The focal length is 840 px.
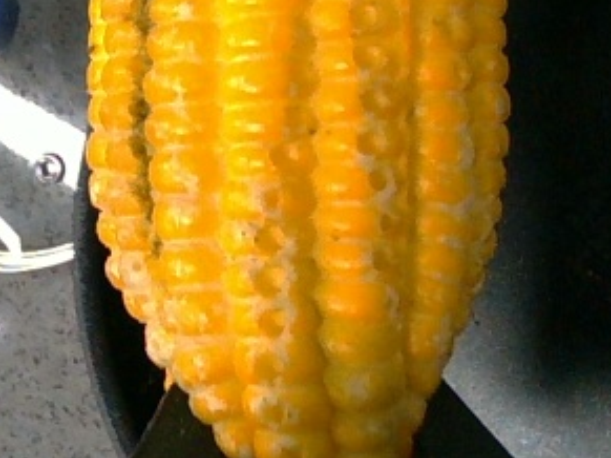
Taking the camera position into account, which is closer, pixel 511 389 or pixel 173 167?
pixel 173 167

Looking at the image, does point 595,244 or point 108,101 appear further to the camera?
point 595,244

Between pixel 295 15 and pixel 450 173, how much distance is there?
2.1 centimetres

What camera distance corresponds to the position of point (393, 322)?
0.261ft

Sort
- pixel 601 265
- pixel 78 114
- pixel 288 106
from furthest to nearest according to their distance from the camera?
pixel 78 114, pixel 601 265, pixel 288 106

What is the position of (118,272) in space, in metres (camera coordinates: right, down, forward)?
(-0.020, 0.004, 0.087)

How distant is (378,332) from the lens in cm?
7.8

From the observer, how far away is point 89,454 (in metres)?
0.269

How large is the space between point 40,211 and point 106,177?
0.666 ft

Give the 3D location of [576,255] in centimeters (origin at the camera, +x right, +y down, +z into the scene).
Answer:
(6.6, 0.6, 21.5)

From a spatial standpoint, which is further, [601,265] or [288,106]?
[601,265]

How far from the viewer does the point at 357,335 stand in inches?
3.06

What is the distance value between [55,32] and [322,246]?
0.224 metres

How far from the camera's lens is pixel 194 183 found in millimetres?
78

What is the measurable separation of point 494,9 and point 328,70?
0.023 meters

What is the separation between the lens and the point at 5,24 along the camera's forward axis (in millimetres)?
228

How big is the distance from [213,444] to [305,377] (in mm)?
11

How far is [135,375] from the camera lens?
0.565 ft

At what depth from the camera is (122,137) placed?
84 mm

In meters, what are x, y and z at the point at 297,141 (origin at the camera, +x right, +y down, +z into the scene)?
(-0.001, -0.008, 0.077)

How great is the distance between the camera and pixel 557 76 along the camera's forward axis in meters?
0.214

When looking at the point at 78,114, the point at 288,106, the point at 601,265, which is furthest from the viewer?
the point at 78,114

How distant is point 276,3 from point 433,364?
0.123ft
